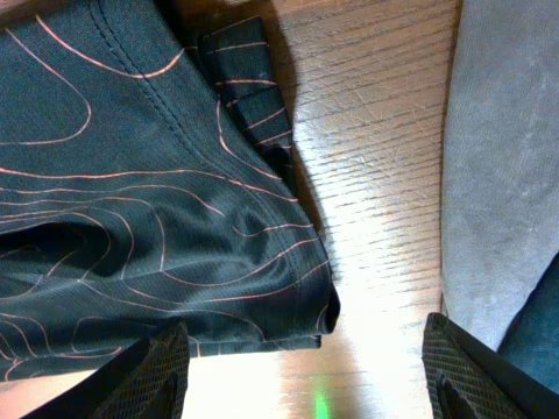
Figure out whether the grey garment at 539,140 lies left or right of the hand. Right.
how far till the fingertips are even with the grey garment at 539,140 0.059m.
